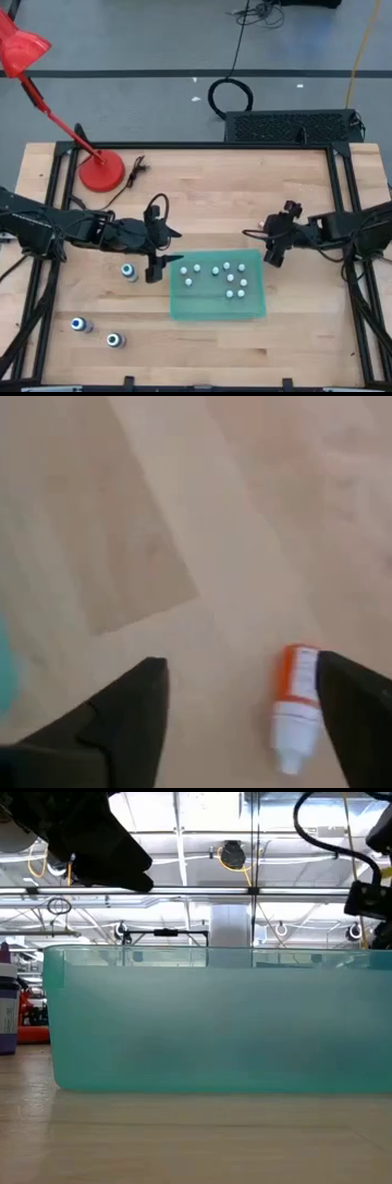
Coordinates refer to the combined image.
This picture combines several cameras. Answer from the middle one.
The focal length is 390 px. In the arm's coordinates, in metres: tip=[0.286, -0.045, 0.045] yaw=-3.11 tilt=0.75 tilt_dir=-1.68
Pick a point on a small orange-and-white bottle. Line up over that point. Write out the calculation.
Small orange-and-white bottle: at (294, 709)
Going straight down, the gripper lands at: (217, 691)
Error right in the picture: about 0.031 m
Error up in the picture: about -0.006 m
Picture right, in the arm's axes = (cos(yaw), sin(yaw)) = (cos(-3.11), sin(-3.11)) = (-1.000, -0.032)
Picture up, in the arm's axes = (-sin(yaw), cos(yaw)) = (0.032, -1.000)
Move = error right * picture right + error up * picture up = 0.031 * (-1.000, -0.032) + (-0.006) * (0.032, -1.000) = (-0.031, 0.005) m
Goal = tip + move = (0.286, -0.045) + (-0.031, 0.005) = (0.255, -0.040) m
Length of the move = sqrt((-0.031)^2 + 0.005^2) = 0.031 m
Lined up to begin with (within 0.02 m)? 0.031 >= 0.02, so no
